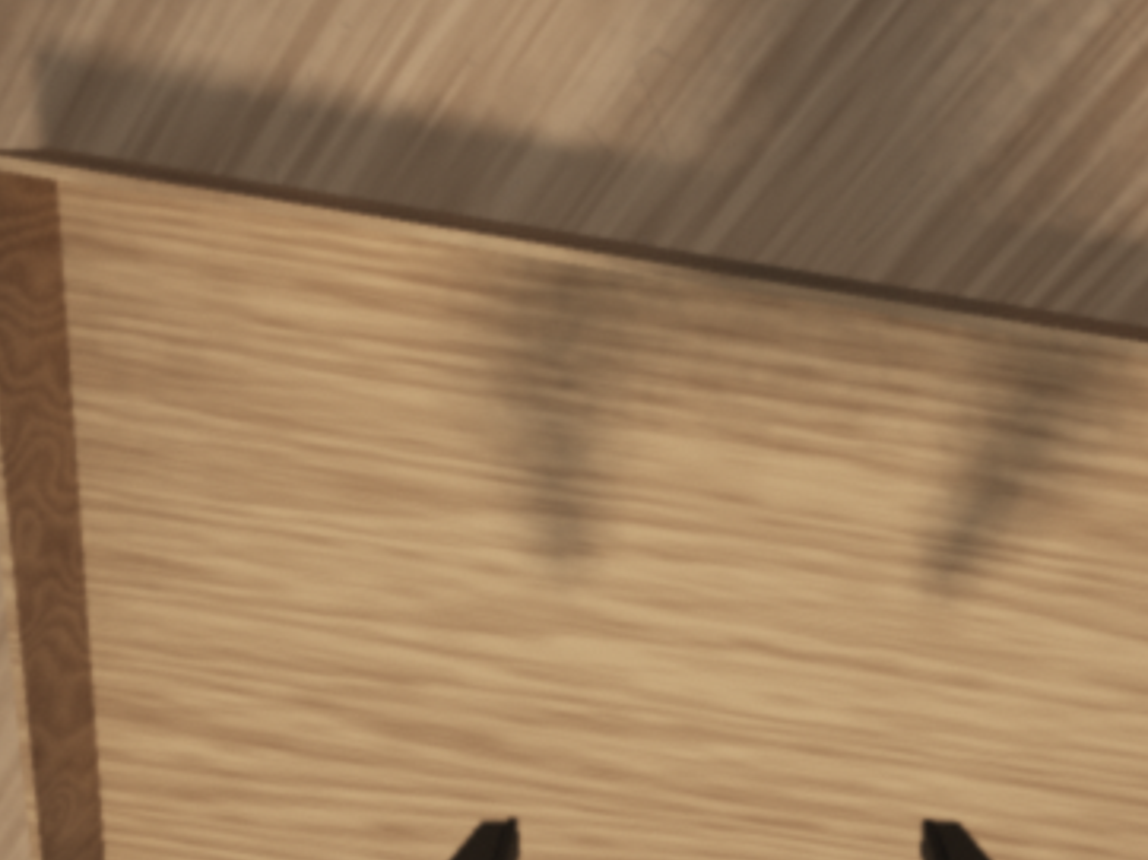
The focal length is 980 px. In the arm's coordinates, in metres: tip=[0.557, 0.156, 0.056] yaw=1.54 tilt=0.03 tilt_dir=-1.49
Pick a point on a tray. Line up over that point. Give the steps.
Tray: pixel (708, 636)
Where the gripper would land: (726, 697)
Offset right in the image ≈ -0.003 m
Offset up in the image ≈ 0.014 m
Image right, in the arm's axes = (cos(yaw), sin(yaw)) = (cos(1.54), sin(1.54)) = (0.031, 1.000)
Image up, in the arm's axes = (-sin(yaw), cos(yaw)) = (-1.000, 0.031)
Move = offset right × image right + offset up × image up = -0.003 × (0.031, 1.000) + 0.014 × (-1.000, 0.031) = (-0.014, -0.003) m
Goal = tip + move = (0.557, 0.156) + (-0.014, -0.003) = (0.543, 0.153) m
Length of the move = √((-0.014)² + (-0.003)²) = 0.014 m
Lined up before the move (within 0.02 m)? 0.014 < 0.02, so yes
